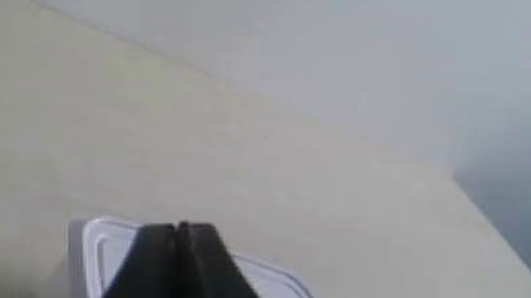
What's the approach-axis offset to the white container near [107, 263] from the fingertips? Approximately 19.8 centimeters.
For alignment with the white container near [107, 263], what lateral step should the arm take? Left 3.4 centimeters.
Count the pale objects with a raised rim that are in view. There is one pale object with a raised rim.
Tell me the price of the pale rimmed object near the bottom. Can't tell from the photo.
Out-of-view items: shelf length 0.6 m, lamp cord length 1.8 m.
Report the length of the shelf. The shelf is 0.6 m long.
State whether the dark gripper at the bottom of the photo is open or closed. It looks closed.
